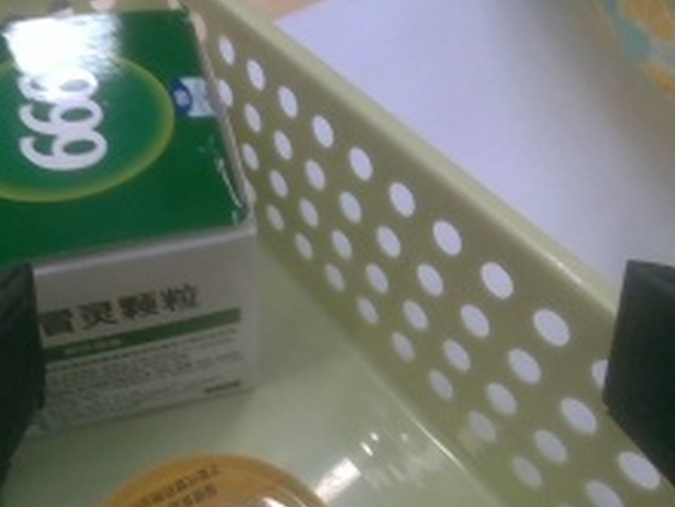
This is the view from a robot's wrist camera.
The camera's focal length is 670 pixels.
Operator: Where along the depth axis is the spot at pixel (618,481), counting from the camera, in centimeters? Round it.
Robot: Around 15 cm.
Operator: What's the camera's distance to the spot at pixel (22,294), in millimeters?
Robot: Roughly 81 mm from the viewpoint.
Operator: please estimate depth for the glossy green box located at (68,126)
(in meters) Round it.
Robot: The depth is 0.15 m.
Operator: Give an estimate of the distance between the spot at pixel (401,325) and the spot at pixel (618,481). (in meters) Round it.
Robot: approx 0.06 m
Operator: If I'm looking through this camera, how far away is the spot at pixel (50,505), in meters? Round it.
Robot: It's about 0.17 m away.
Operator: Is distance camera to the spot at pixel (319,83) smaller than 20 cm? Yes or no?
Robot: yes
